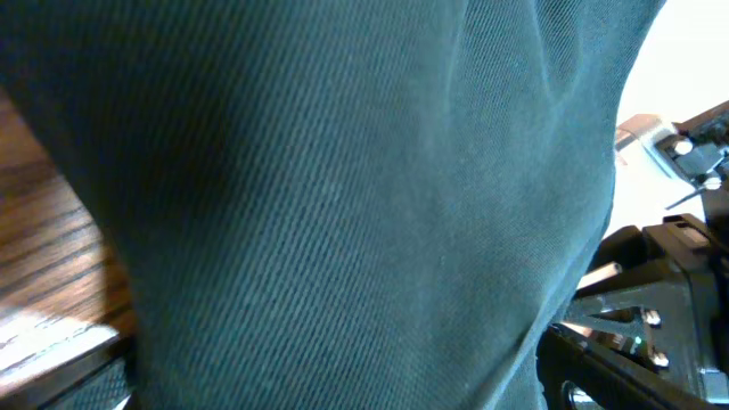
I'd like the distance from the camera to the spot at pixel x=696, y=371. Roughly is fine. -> 16 centimeters
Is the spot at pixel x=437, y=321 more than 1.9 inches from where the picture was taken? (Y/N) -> Y
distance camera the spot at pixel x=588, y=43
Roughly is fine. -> 12 centimeters
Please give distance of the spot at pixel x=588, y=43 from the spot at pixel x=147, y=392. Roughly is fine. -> 16 centimeters
